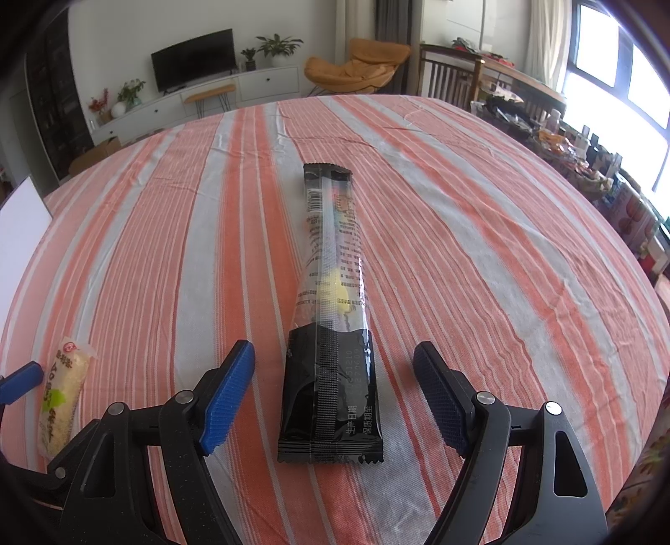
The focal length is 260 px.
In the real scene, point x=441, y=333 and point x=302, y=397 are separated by 79 mm, point to point.
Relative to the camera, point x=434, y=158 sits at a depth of 257 mm.
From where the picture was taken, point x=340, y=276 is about 137 mm away.
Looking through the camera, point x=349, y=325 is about 120 mm away.
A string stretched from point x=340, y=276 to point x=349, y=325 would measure 29 mm.
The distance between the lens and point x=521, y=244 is 172 mm.
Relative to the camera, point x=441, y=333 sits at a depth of 128 mm.
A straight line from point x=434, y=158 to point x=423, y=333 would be 221 mm long.
